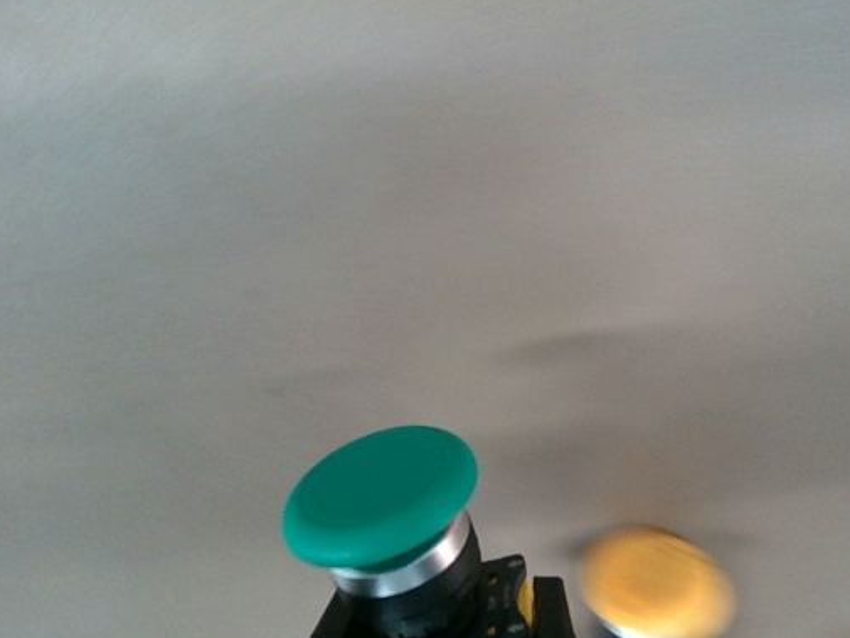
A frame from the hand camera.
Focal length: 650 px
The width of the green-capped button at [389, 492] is 3.6 centimetres.
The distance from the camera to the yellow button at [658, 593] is 18.9 centimetres.
